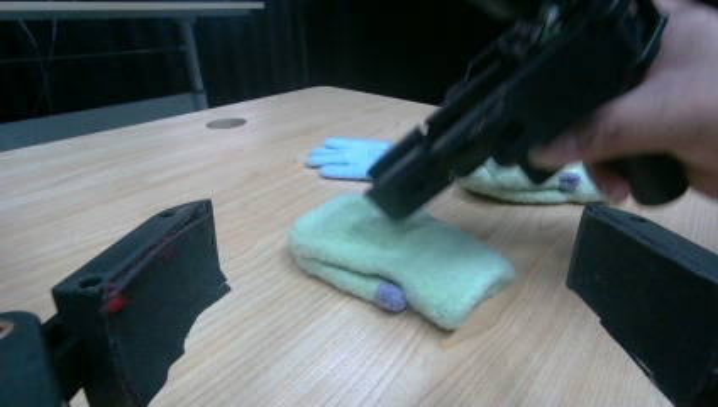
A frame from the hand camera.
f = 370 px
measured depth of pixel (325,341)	16.3 centimetres
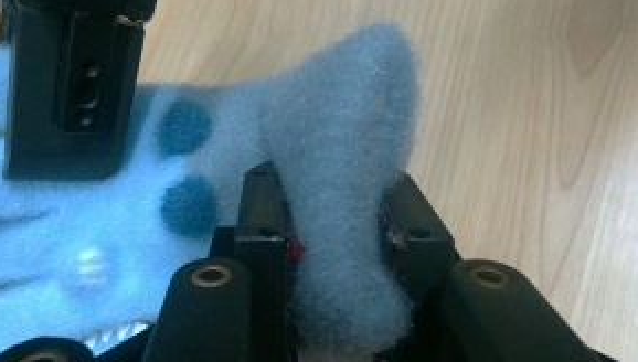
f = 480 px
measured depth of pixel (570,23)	24.9 centimetres
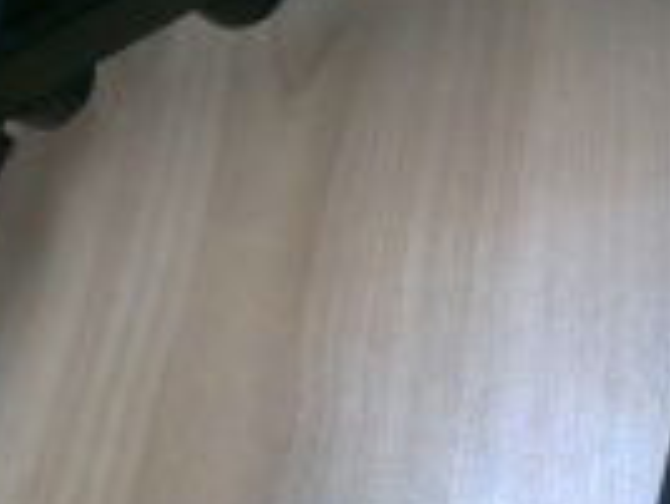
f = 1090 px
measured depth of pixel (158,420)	17.5 centimetres
